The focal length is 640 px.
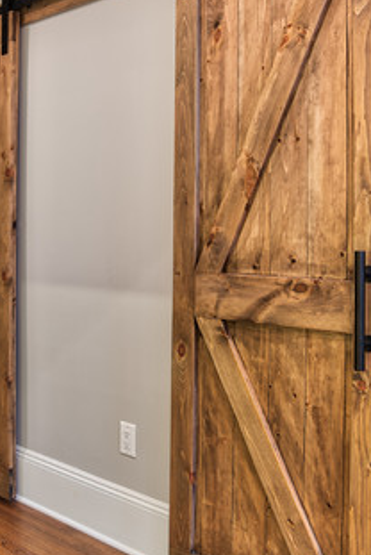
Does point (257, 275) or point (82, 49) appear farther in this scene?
point (82, 49)

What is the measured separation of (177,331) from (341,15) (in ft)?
3.71

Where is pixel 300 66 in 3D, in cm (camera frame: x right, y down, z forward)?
(34, -62, 184)

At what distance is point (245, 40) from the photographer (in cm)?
198

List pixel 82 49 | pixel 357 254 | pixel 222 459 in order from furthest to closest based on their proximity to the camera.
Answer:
1. pixel 82 49
2. pixel 222 459
3. pixel 357 254

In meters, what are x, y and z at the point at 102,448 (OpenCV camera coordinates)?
(-0.33, 0.67, 2.60)

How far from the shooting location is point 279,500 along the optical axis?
1.99 meters

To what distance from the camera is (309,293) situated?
6.16 ft

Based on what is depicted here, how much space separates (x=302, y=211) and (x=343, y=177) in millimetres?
160

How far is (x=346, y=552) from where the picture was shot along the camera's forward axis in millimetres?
1868

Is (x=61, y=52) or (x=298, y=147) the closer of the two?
(x=298, y=147)

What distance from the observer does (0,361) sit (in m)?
2.95

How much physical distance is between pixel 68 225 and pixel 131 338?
571 millimetres

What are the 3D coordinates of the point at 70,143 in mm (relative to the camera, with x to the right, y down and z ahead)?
(-487, -569, 2646)

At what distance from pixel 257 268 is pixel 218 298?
6.7 inches

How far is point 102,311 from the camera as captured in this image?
2.56 metres

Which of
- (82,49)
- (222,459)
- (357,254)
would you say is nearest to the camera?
(357,254)

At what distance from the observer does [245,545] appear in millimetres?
2093

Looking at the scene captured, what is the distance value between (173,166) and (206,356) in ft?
2.17

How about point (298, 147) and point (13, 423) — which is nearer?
point (298, 147)

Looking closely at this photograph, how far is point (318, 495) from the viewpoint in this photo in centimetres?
192

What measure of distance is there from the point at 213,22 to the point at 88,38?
0.70 metres

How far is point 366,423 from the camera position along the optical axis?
1794mm
